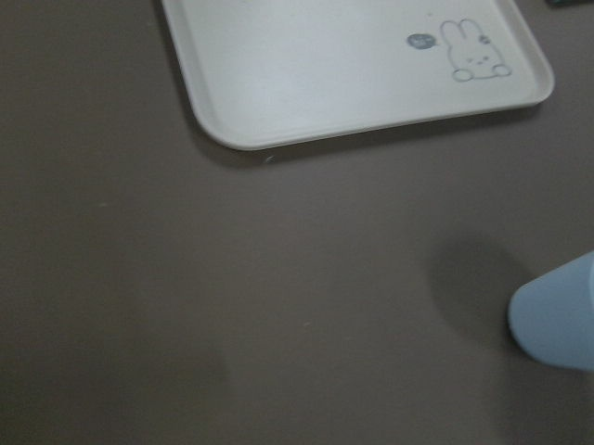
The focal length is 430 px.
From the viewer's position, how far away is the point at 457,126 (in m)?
0.343

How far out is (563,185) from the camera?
1.137ft

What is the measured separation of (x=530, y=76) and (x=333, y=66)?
181 mm

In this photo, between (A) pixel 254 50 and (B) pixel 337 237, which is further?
(A) pixel 254 50

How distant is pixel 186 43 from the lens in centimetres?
31.0

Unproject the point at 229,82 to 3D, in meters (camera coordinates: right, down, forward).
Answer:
(-0.048, -0.102, 0.309)

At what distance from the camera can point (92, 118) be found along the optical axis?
0.917 ft

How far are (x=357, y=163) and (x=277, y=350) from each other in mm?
143

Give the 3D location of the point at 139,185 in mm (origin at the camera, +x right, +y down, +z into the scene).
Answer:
(-99, -25, 272)

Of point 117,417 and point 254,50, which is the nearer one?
point 117,417

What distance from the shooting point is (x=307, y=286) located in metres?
0.275

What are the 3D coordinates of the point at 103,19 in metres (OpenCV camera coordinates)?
(-0.137, -0.145, 0.304)

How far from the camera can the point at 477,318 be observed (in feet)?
0.960

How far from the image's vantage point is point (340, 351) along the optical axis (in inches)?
10.47

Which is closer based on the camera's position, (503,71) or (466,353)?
(466,353)

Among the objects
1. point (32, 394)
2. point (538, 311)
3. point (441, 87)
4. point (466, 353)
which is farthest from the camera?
point (441, 87)

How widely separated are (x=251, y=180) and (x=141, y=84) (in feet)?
0.328

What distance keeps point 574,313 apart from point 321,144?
0.612 ft

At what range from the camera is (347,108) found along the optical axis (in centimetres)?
32.4

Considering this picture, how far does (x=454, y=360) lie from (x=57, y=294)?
0.802 feet

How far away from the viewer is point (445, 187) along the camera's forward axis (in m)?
0.322

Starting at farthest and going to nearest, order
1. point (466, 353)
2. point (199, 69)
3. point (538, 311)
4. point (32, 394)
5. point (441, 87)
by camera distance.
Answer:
point (441, 87), point (199, 69), point (466, 353), point (538, 311), point (32, 394)
